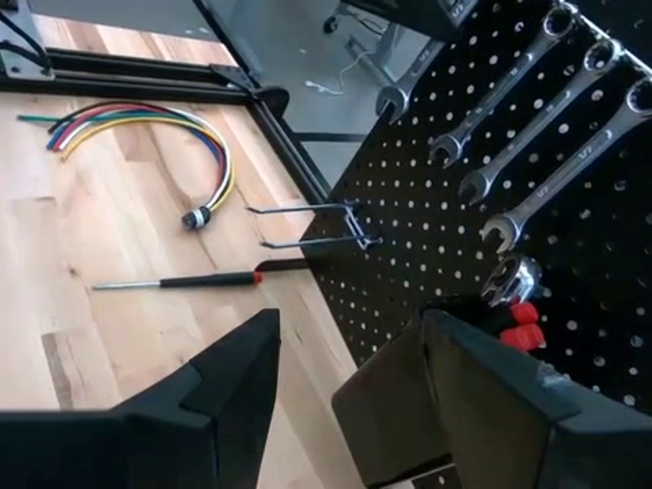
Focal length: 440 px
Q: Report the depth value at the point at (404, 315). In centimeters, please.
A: 41 centimetres
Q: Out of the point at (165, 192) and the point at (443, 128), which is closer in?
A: the point at (443, 128)
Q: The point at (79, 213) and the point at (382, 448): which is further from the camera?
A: the point at (79, 213)
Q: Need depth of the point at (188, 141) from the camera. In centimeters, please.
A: 60 centimetres
